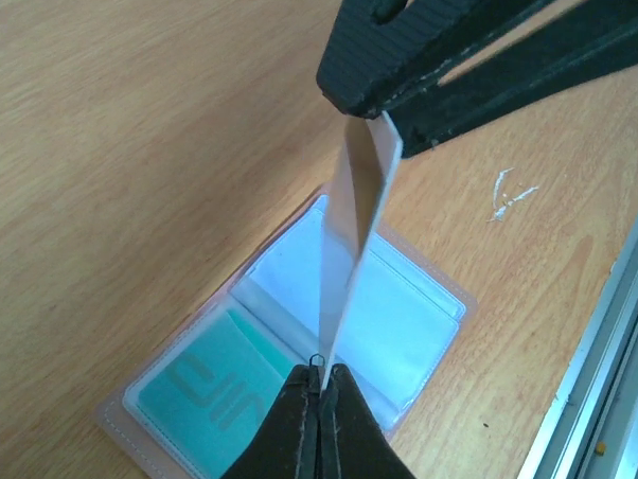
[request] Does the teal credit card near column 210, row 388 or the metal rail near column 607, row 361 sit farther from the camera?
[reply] the metal rail
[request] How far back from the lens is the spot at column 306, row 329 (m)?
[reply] approx. 0.190 m
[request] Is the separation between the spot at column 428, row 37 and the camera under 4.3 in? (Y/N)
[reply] Y
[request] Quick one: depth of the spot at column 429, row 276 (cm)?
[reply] approx. 21.3 cm
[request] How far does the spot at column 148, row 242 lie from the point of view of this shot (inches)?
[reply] approx. 8.0 in
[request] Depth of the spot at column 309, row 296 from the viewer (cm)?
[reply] approx. 19.5 cm
